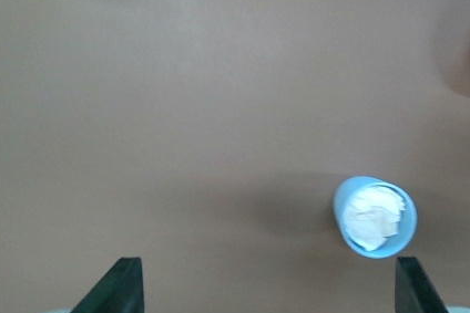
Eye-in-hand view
1. If we only count the gripper's forward direction, how far is the short muted blue cup at pixel (354, 185) from the fingertips (cm)?
32
2. how much to nudge the hand left or right for the short muted blue cup at pixel (354, 185)
(in cm) Positive means right.
7
